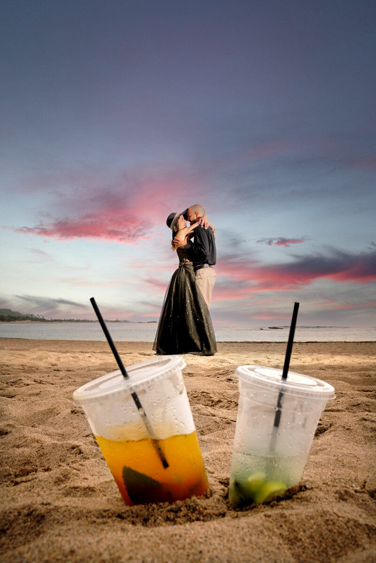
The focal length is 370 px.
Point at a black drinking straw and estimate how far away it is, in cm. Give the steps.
Position in the image: (127, 376)
Endpoints: (92, 297), (166, 467)
Span in pixels = √((166 − 92)² + (467 − 297)²) = 185 px
Physical span ≈ 16.2 cm
Distance = focal length × physical span ÷ span in pixels = 370 × 16.2 ÷ 185 = 32.4 cm
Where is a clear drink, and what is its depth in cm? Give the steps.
Position in the image: (273, 430)
Endpoints: (251, 503), (291, 372)
Span in pixels = √((291 − 251)² + (503 − 372)²) = 137 px
Physical span ≈ 11.9 cm
Distance = focal length × physical span ÷ span in pixels = 370 × 11.9 ÷ 137 = 32.1 cm
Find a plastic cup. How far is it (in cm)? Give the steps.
Position in the image: (135, 436)
Endpoints: (119, 370), (173, 501)
Span in pixels = √((173 − 119)² + (501 − 370)²) = 142 px
Physical span ≈ 12.4 cm
Distance = focal length × physical span ÷ span in pixels = 370 × 12.4 ÷ 142 = 32.3 cm
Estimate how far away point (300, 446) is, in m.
0.321
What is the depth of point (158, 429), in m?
0.319
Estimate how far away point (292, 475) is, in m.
0.326
